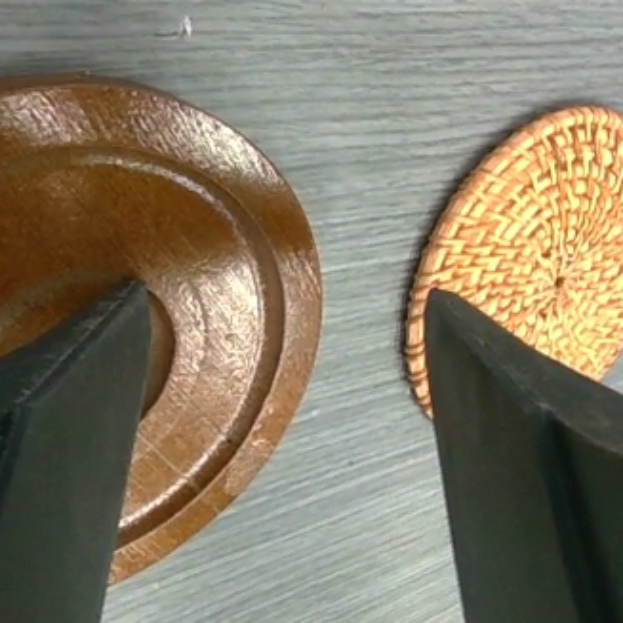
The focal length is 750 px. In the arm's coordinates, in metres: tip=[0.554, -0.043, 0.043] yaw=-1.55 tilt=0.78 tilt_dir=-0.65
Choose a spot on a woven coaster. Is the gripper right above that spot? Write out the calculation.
Woven coaster: at (549, 241)
Where the gripper would land: (260, 280)
Gap right in the picture ≈ 0.097 m
Gap up in the picture ≈ -0.009 m (as if seen from straight overhead; perspective puts the point's pixel above the landing spot)
Picture right, in the arm's axes = (cos(yaw), sin(yaw)) = (cos(-1.55), sin(-1.55)) = (0.021, -1.000)
Picture up, in the arm's axes = (-sin(yaw), cos(yaw)) = (1.000, 0.021)
Move = gap right * picture right + gap up * picture up = 0.097 * (0.021, -1.000) + (-0.009) * (1.000, 0.021) = (-0.007, -0.097) m
Target = tip + move = (0.554, -0.043) + (-0.007, -0.097) = (0.547, -0.140) m
Length of the move = sqrt((-0.007)^2 + (-0.097)^2) = 0.097 m
Lined up (within 0.02 m)? 0.097 >= 0.02, so no
